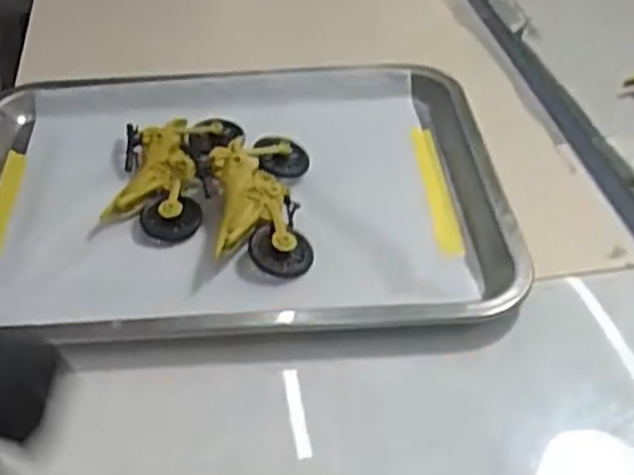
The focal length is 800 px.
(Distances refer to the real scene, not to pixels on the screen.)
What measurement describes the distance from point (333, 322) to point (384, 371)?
0.121ft

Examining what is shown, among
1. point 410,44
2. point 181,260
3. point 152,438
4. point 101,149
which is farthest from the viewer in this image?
point 410,44

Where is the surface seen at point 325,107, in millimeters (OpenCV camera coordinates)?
(6, -97, 593)

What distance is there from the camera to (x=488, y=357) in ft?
1.408

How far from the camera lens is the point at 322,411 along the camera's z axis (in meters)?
0.417

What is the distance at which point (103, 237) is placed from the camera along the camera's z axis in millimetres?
486

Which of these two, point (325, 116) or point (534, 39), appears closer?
point (325, 116)

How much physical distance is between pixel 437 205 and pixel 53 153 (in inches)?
10.52

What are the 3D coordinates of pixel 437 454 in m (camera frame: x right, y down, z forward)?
(0.062, 0.113, 0.418)

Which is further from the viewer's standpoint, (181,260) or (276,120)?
(276,120)

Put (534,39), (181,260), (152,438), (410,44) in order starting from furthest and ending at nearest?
(410,44), (534,39), (181,260), (152,438)

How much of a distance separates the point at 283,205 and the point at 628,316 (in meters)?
0.207

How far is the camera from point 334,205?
51.6 centimetres

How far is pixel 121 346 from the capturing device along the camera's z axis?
1.367 feet

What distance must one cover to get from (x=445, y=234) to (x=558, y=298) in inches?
3.56

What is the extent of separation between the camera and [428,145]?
0.563 metres

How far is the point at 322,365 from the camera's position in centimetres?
41.9

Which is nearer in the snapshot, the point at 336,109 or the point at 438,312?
the point at 438,312

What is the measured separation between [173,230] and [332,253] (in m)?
0.097

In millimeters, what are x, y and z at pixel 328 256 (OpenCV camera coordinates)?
(7, 11, 480)

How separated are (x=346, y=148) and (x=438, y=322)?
0.175 metres

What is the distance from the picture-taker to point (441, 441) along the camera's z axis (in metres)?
0.419

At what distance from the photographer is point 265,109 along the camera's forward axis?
592 mm
